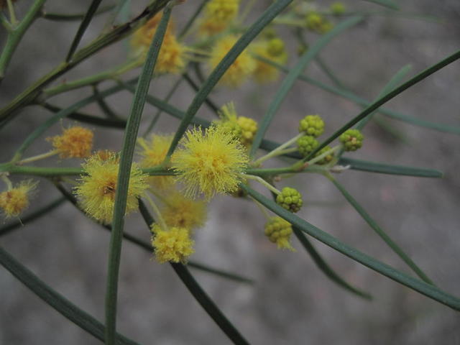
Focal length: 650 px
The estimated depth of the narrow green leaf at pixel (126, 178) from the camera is 8 cm.
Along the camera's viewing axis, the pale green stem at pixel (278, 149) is 10 cm out.
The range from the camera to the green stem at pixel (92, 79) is 11 cm.
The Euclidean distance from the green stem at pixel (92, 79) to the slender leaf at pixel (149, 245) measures 3 cm.
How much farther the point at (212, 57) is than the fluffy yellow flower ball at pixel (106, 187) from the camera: 4 cm.
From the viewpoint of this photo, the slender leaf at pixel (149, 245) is 12 cm away.
